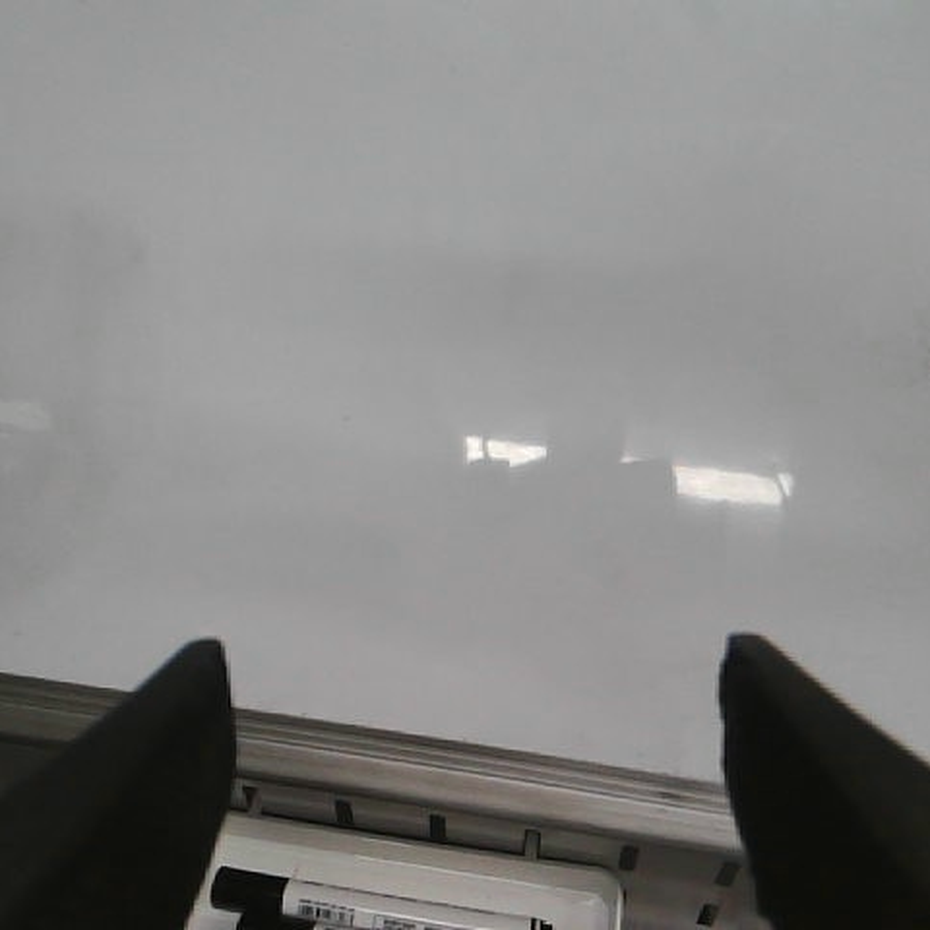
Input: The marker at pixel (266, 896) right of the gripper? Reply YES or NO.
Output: NO
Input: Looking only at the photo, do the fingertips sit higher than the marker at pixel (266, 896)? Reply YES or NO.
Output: YES.
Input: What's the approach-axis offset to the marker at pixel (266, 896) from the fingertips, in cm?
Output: The marker at pixel (266, 896): 21.2 centimeters.
